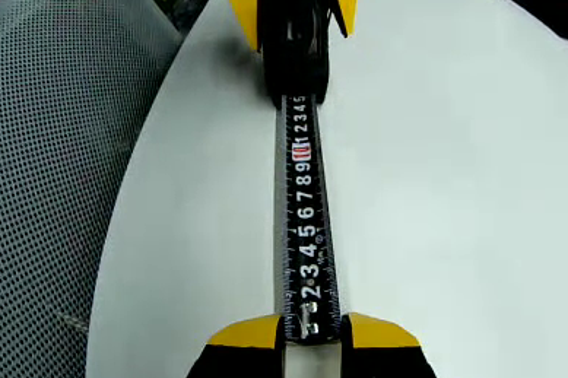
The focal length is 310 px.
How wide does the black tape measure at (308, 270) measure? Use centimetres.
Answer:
2 centimetres.
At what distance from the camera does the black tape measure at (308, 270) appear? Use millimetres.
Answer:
128 millimetres.
